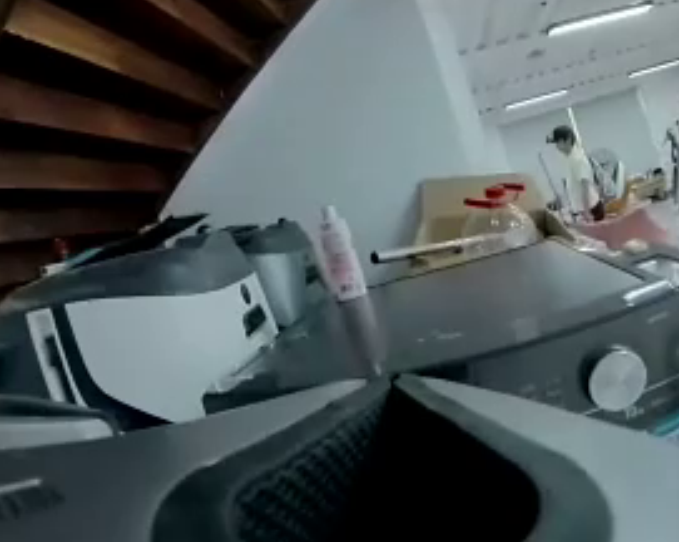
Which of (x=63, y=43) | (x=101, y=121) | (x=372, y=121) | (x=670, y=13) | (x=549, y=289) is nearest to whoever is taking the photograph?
(x=549, y=289)

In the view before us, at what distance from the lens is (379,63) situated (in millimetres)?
1704

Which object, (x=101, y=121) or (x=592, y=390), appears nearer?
(x=592, y=390)

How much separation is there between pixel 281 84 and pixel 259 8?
40.1 centimetres

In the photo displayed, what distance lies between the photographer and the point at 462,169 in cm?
173.7

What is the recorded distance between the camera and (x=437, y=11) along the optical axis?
197.5 centimetres

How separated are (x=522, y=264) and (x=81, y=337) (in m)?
0.861

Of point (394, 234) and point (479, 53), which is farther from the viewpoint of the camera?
point (479, 53)

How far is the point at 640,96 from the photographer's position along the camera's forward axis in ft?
14.007

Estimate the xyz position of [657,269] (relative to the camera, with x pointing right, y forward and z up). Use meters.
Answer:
(1.152, 1.118, -0.045)

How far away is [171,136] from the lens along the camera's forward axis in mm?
1763

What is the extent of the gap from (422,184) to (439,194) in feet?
0.374

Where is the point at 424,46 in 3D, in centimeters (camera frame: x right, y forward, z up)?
(41.5, 165.3, 112.4)

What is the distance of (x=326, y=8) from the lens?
1675mm

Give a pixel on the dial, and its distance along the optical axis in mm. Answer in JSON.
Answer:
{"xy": [617, 377], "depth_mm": 320}

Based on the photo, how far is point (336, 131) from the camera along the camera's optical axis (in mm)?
1810

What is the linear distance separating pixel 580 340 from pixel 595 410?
0.079 metres

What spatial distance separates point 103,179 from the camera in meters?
1.598
